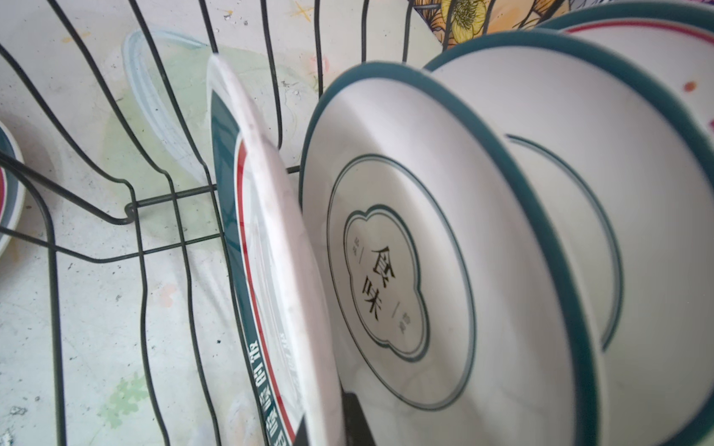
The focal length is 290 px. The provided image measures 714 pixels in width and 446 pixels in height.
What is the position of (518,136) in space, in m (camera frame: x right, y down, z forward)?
(0.063, -0.031, 0.122)

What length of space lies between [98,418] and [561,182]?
0.918 ft

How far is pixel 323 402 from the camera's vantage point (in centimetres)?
6.4

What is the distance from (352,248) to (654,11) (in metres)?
0.147

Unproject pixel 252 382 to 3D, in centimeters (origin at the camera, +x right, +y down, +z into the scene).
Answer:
(-7.4, 10.5, 18.6)

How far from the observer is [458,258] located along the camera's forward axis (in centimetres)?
9.3

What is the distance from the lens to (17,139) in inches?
8.32

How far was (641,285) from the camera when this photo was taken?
0.096m

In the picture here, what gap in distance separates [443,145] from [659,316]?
8.1 centimetres

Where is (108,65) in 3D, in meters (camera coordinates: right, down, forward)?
(-0.227, -0.134, 0.252)

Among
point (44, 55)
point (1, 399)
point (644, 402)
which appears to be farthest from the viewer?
point (44, 55)

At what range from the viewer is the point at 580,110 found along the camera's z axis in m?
0.101

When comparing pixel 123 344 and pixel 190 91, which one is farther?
pixel 190 91

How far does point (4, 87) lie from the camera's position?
0.737 ft

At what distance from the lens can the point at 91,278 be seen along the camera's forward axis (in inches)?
7.42

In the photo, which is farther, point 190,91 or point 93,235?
point 190,91

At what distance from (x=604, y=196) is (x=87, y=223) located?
0.303 metres

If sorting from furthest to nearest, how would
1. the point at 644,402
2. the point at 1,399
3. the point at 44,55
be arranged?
the point at 44,55, the point at 1,399, the point at 644,402

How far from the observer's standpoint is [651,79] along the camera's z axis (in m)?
0.082

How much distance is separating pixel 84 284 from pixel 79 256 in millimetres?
26

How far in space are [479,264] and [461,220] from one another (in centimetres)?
1.3

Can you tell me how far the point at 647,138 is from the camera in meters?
0.087

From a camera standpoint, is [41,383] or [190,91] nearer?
[41,383]
